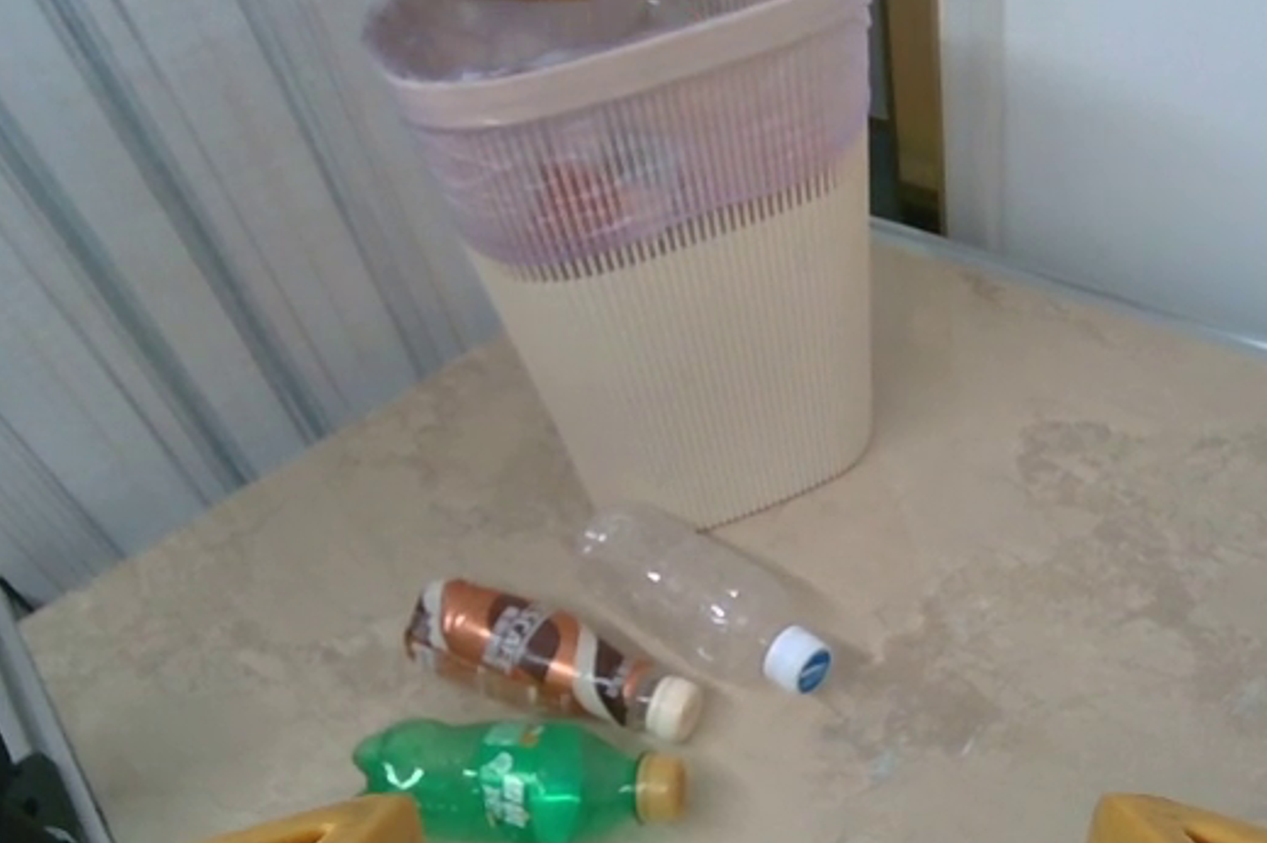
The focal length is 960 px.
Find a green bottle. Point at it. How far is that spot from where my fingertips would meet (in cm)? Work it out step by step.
Where the fingertips would meet: at (754, 839), depth ≈ 9.4 cm
Green bottle: at (539, 785), depth ≈ 43.4 cm
Forward = object depth − fingertip depth = 43.4 − 9.4 = 34.0 cm
Right of the fingertips ≈ -9.5 cm
Down from the fingertips ≈ 9.8 cm
Total distance = √(forward² + right² + down²) = √(34.0² + (-9.5)² + 9.8²) = 36.6 cm
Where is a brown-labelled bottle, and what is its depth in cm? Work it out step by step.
Pixel: (517, 646)
Edges: (413, 618), (701, 709)
Size in pixels = √((701 − 413)² + (709 − 618)²) = 302 px
Actual size ≈ 16.5 cm
Depth = focal length × actual size ÷ size in pixels = 960 × 16.5 ÷ 302 = 52.5 cm
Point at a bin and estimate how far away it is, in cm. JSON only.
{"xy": [646, 147], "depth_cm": 45.8}
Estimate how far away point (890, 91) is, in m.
0.886
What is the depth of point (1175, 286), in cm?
77.8
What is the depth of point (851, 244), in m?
0.546
